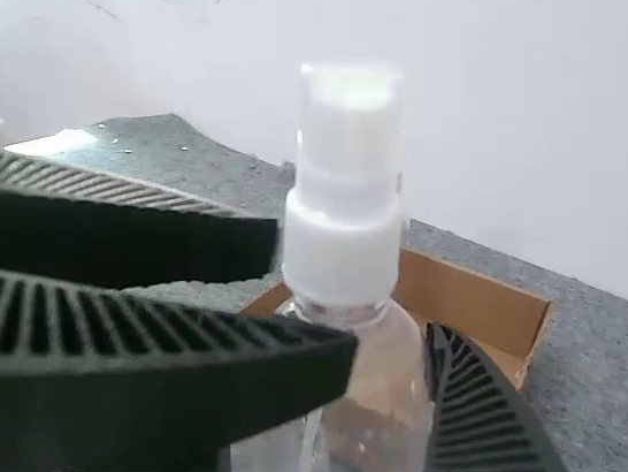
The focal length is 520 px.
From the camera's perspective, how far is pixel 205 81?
0.70 m

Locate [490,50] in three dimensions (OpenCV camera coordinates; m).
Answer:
(0.157, -0.166, 0.453)

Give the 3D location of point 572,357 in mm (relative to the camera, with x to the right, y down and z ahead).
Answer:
(191, 90, 377)

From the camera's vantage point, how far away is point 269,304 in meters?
0.34

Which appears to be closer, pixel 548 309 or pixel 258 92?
pixel 548 309

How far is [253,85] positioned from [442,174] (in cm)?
26.9

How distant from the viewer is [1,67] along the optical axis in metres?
1.04

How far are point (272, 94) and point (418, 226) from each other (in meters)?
0.24

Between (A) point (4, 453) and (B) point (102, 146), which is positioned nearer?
(A) point (4, 453)

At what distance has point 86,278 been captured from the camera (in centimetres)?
11.1

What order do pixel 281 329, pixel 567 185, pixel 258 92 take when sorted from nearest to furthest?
pixel 281 329
pixel 567 185
pixel 258 92

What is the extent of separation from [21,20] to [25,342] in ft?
3.48

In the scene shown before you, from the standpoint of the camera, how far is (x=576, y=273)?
0.47 meters

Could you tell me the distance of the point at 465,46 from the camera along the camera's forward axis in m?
0.47

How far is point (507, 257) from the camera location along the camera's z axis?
50.4 cm

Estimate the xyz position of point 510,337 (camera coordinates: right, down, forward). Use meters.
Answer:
(0.140, 0.073, 0.366)

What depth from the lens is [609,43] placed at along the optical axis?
39.4 centimetres

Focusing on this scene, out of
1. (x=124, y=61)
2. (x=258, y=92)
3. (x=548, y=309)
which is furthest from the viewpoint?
(x=124, y=61)

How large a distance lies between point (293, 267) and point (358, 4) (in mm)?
490

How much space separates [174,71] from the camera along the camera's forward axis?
72.8 centimetres

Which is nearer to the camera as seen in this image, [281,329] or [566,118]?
[281,329]

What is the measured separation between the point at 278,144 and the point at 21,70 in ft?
2.10

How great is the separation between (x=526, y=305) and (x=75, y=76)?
823 mm
